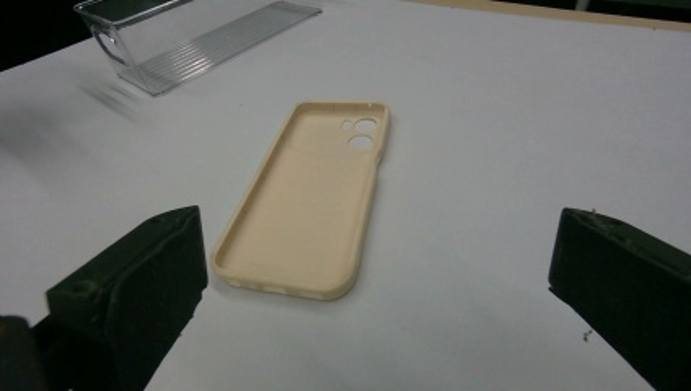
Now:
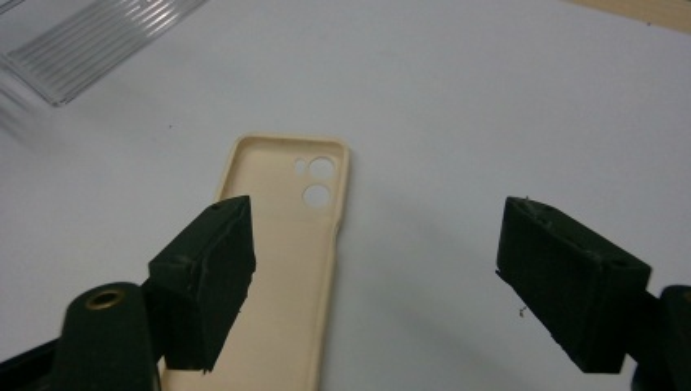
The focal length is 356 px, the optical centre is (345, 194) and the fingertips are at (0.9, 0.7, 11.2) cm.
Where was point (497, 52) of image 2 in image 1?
[521, 53]
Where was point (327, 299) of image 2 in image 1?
[367, 207]
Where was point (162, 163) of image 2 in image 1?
[231, 126]
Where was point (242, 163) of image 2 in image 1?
[297, 124]
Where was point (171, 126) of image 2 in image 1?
[242, 105]
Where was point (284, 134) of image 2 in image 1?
[335, 101]
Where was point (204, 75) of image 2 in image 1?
[272, 74]
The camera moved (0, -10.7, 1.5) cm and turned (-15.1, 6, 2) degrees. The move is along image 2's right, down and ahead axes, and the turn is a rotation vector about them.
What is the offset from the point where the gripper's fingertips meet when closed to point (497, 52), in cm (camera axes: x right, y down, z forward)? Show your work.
Match in image 1: (521, 53)
Lens distortion: small
Corrected for the turn = (521, 53) rotated by (15.1, -6, -2) degrees = (493, -67)
Shift in y = -67 − 52 = -119 px
Pixels from centre = -67 − 194 = -261 px
Depth = (focal length × move down − pixels from centre × move ahead) ÷ shift = (356 × (-10.7) − (-261) × 1.5) ÷ (-119) = (-3809.2 − (-391.5)) ÷ (-119) = -3417.7 ÷ (-119) = 28.7 cm
Right of the camera ≈ 12.4 cm
Down from the camera ≈ -11.6 cm
From the fingertips = (right, down, depth) − fingertips = (12.4, -11.6, 28.7) − (0.9, 0.7, 11.2) = (11.5, -12.3, 17.5) cm
Between the fingers? no
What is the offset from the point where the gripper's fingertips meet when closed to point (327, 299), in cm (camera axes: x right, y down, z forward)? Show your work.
Match in image 1: (367, 207)
Lens distortion: small
Corrected for the turn = (367, 207) rotated by (15.1, -6, -2) degrees = (328, 112)
Shift in y = 112 − 299 = -187 px
Pixels from centre = 112 − 194 = -82 px
Depth = (focal length × move down − pixels from centre × move ahead) ÷ shift = (356 × (-10.7) − (-82) × 1.5) ÷ (-187) = (-3809.2 − (-123)) ÷ (-187) = -3686.2 ÷ (-187) = 19.7 cm
Right of the camera = (x − centre x) × depth ÷ focal length = (327 − 345) × 19.7 ÷ 356 = -1.0 cm
Down from the camera = (y − centre y) × depth ÷ focal length = (299 − 194) × 19.7 ÷ 356 = 5.8 cm
From the fingertips = (right, down, depth) − fingertips = (-1.0, 5.8, 19.7) − (0.9, 0.7, 11.2) = (-1.9, 5.1, 8.5) cm
Between the fingers? no
